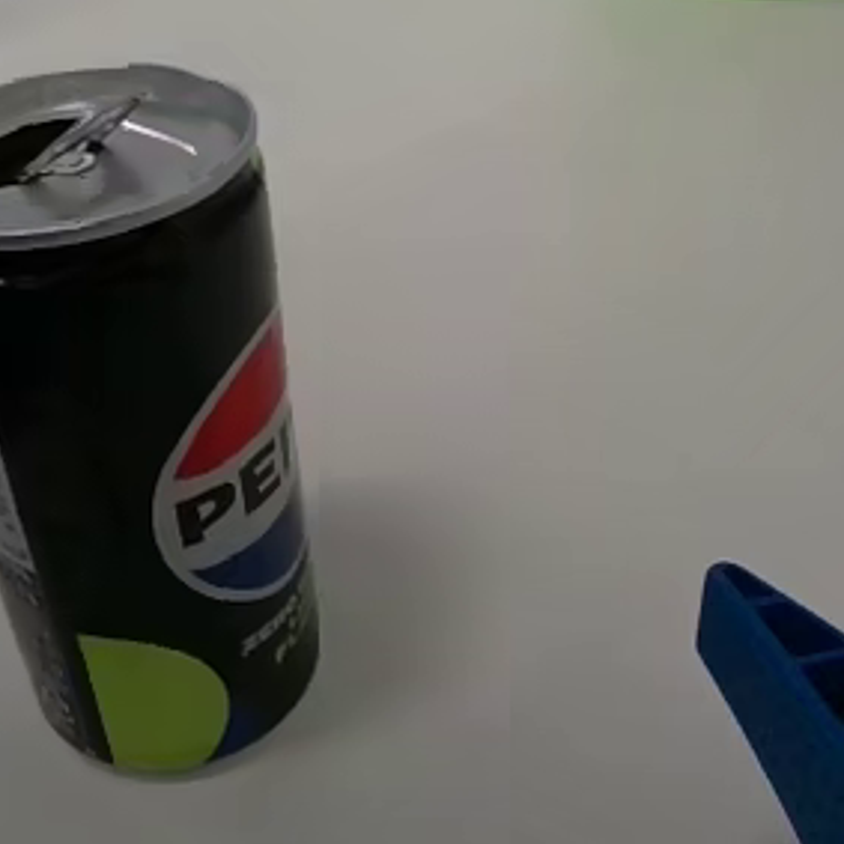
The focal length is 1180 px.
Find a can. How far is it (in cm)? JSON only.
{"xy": [111, 407], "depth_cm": 14.9}
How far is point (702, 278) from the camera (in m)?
0.296
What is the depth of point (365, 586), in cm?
22.1
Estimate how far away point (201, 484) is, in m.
0.160
